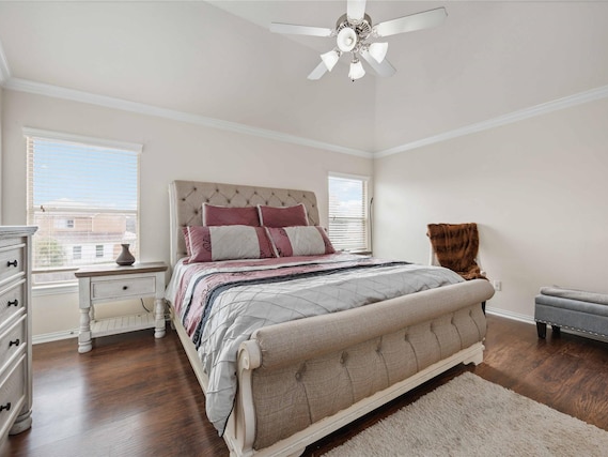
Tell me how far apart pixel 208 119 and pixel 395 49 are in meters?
2.28

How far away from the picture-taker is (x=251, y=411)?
111 centimetres

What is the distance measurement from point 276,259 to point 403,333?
1422 mm

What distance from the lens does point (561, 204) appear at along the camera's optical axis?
2819mm

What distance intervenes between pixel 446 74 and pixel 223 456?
3.85 m

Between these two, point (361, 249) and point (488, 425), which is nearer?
point (488, 425)

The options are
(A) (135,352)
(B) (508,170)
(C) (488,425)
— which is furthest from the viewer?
(B) (508,170)

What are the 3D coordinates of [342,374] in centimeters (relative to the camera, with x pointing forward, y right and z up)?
(136, 19, -71)

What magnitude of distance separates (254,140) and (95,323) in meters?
2.67

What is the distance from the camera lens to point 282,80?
325cm

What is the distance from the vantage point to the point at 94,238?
2907 mm

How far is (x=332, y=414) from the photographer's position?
1330 mm

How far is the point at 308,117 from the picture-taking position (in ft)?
12.5

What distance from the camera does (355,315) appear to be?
4.41 ft

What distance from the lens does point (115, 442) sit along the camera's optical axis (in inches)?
56.4

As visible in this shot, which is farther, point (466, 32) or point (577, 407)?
point (466, 32)

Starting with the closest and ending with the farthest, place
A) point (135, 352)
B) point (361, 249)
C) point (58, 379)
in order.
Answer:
point (58, 379), point (135, 352), point (361, 249)

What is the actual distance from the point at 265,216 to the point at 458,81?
105 inches

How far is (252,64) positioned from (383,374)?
306 cm

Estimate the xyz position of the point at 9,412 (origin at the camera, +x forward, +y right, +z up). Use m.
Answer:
(1.31, -1.31, -0.82)

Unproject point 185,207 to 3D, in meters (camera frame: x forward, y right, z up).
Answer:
(3.13, -1.29, 0.23)

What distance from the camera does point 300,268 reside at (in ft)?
7.07
